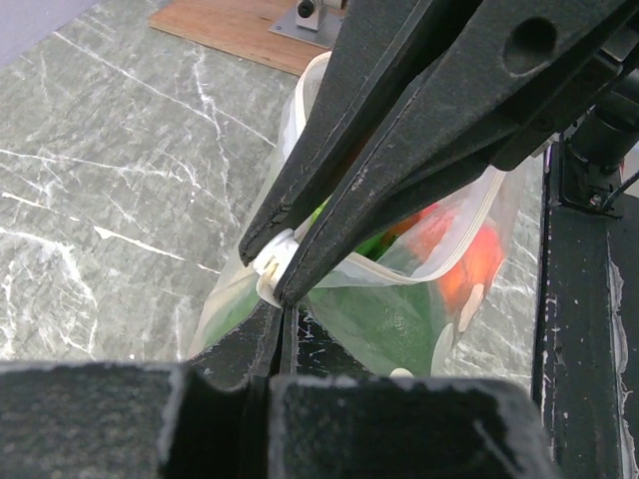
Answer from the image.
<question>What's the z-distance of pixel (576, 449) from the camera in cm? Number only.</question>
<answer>34.0</answer>
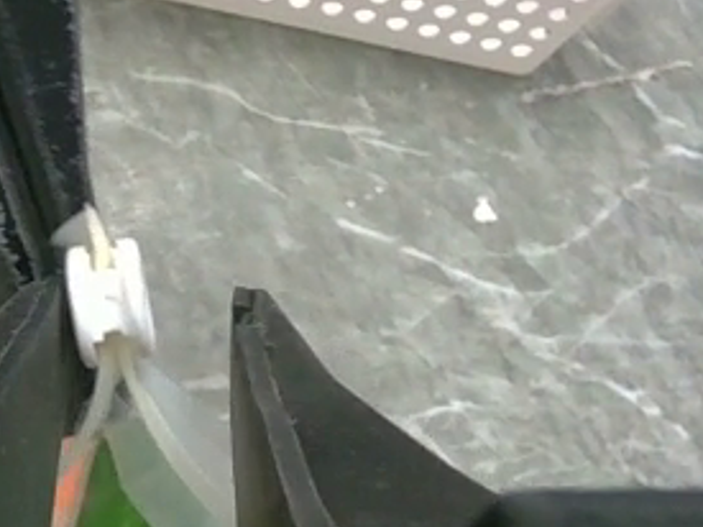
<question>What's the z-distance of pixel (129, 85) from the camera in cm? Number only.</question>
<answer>44.3</answer>
